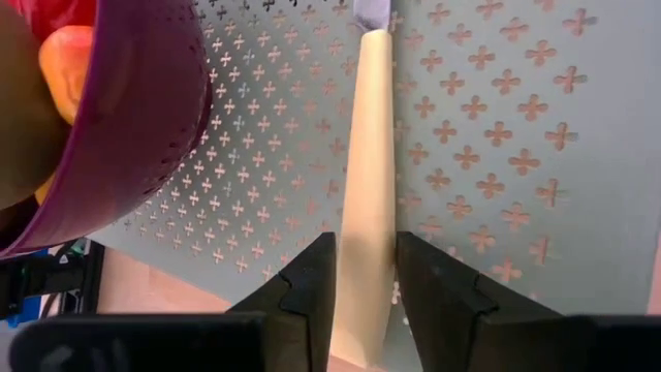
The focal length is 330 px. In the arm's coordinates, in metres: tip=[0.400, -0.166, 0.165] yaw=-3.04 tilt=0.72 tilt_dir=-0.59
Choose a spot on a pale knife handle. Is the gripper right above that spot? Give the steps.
Pale knife handle: at (370, 155)
Where the gripper would land: (364, 243)
Offset right in the image ≈ 0.003 m
Offset up in the image ≈ 0.029 m
Image right, in the arm's axes = (cos(yaw), sin(yaw)) = (cos(-3.04), sin(-3.04)) = (-0.995, -0.101)
Image up, in the arm's axes = (-sin(yaw), cos(yaw)) = (0.101, -0.995)
Move = offset right · image right + offset up · image up = 0.003 · (-0.995, -0.101) + 0.029 · (0.101, -0.995) = (0.000, -0.029) m
Goal = tip + move = (0.400, -0.166) + (0.000, -0.029) = (0.400, -0.195) m
Distance to move = √(0.000² + (-0.029)²) = 0.029 m
Lined up (within 0.02 m)? 0.029 ≥ 0.02, so no
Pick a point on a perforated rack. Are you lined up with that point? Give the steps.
Perforated rack: at (486, 134)
Where the gripper would land: (364, 243)
Offset right in the image ≈ 0.036 m
Offset up in the image ≈ 0.035 m
Image right, in the arm's axes = (cos(yaw), sin(yaw)) = (cos(-3.04), sin(-3.04)) = (-0.995, -0.101)
Image up, in the arm's axes = (-sin(yaw), cos(yaw)) = (0.101, -0.995)
Move = offset right · image right + offset up · image up = 0.036 · (-0.995, -0.101) + 0.035 · (0.101, -0.995) = (-0.032, -0.038) m
Goal = tip + move = (0.400, -0.166) + (-0.032, -0.038) = (0.368, -0.204) m
Distance to move = √((-0.032)² + (-0.038)²) = 0.050 m
Lined up (within 0.02 m)? 0.050 ≥ 0.02, so no
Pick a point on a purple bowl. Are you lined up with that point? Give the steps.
Purple bowl: at (145, 114)
Where the gripper would land: (364, 243)
Offset right in the image ≈ -0.056 m
Offset up in the image ≈ 0.042 m
Image right, in the arm's axes = (cos(yaw), sin(yaw)) = (cos(-3.04), sin(-3.04)) = (-0.995, -0.101)
Image up, in the arm's axes = (-sin(yaw), cos(yaw)) = (0.101, -0.995)
Move = offset right · image right + offset up · image up = -0.056 · (-0.995, -0.101) + 0.042 · (0.101, -0.995) = (0.060, -0.036) m
Goal = tip + move = (0.400, -0.166) + (0.060, -0.036) = (0.460, -0.202) m
Distance to move = √(0.060² + (-0.036)²) = 0.070 m
Lined up (within 0.02 m)? 0.070 ≥ 0.02, so no
